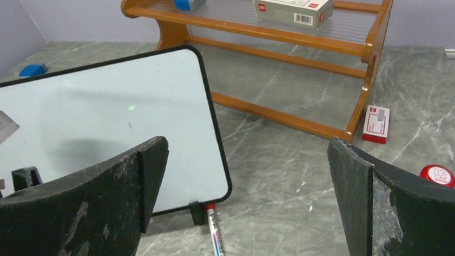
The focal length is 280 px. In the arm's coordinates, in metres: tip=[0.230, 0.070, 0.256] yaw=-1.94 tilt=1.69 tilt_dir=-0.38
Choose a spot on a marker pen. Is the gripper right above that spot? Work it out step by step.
Marker pen: pixel (214, 232)
Spot straight below the gripper: below the image
Gap right in the image ≈ -0.077 m
Gap up in the image ≈ 0.057 m
Image right, in the arm's axes = (cos(yaw), sin(yaw)) = (cos(-1.94), sin(-1.94)) = (-0.361, -0.933)
Image up, in the arm's axes = (-sin(yaw), cos(yaw)) = (0.933, -0.361)
Move = gap right × image right + gap up × image up = -0.077 × (-0.361, -0.933) + 0.057 × (0.933, -0.361) = (0.081, 0.051) m
New position = tip + move = (0.230, 0.070) + (0.081, 0.051) = (0.311, 0.121) m
Length of the move = √(0.081² + 0.051²) = 0.096 m
Lined up (within 0.02 m)? 0.096 ≥ 0.02, so no
